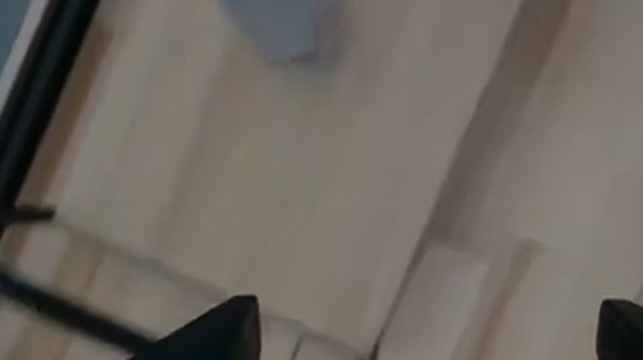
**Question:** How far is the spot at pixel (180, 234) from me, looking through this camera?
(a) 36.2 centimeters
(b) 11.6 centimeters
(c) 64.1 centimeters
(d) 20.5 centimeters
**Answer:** (a)

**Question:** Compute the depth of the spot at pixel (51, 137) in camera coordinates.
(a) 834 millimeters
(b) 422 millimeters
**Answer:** (b)

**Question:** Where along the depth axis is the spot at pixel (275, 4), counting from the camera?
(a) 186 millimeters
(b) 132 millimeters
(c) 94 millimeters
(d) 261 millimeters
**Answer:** (d)

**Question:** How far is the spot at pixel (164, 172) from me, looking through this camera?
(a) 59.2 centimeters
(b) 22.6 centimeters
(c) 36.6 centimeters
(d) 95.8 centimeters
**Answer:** (c)

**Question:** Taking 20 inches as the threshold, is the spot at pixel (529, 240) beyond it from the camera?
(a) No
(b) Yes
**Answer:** (a)

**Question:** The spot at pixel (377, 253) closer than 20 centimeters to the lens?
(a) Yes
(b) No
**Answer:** (b)

